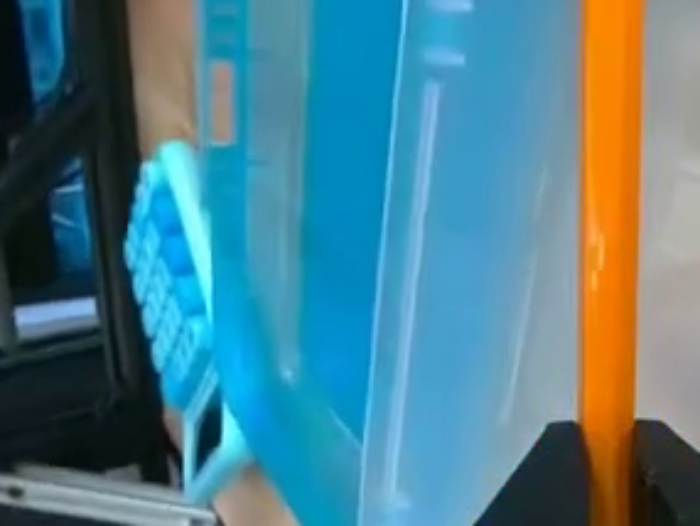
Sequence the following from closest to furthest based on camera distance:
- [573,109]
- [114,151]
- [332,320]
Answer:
1. [573,109]
2. [332,320]
3. [114,151]

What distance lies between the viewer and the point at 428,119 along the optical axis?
0.196 m

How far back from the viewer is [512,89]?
171mm

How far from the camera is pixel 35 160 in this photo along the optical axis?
50.5 centimetres

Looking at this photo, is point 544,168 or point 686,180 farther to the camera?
point 544,168

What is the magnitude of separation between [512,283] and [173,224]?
9.11 inches

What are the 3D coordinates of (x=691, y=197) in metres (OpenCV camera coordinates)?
(0.059, -0.012, 0.131)

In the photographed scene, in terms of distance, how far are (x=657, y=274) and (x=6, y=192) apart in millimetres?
441

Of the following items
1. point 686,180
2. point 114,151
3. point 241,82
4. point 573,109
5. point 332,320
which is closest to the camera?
point 686,180

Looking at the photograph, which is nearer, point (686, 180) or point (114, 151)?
point (686, 180)

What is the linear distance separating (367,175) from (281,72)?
2.68 inches

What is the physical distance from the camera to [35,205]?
1.691 ft

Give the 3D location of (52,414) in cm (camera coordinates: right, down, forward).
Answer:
(-18.8, 10.0, 56.8)

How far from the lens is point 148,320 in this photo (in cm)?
43.8

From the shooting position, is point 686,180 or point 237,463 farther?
point 237,463

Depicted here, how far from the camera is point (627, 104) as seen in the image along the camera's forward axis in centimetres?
8.8

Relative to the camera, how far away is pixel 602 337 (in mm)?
90

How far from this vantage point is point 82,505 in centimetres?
53.2

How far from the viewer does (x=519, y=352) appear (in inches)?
7.20

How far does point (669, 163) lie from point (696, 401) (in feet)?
0.144

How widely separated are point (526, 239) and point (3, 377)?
3.025 meters

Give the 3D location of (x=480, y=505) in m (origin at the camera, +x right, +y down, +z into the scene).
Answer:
(0.035, 0.065, 0.207)

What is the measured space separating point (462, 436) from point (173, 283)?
211 mm
